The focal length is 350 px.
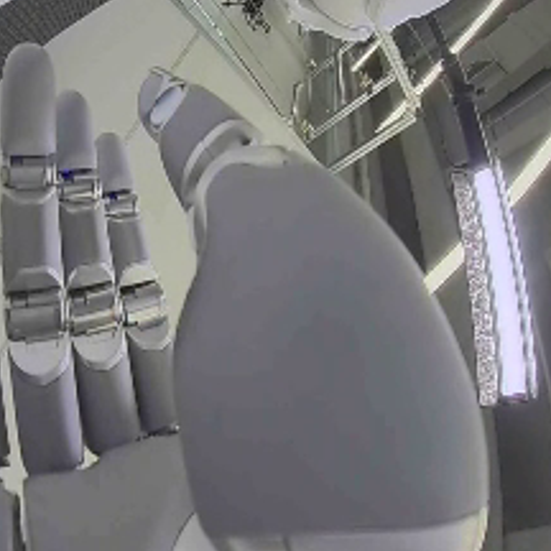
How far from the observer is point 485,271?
2.124ft

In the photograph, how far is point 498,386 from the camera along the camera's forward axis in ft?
1.95

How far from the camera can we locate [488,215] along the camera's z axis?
2.155 ft

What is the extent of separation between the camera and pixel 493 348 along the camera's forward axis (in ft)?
2.03

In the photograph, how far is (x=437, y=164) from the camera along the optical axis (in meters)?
2.92
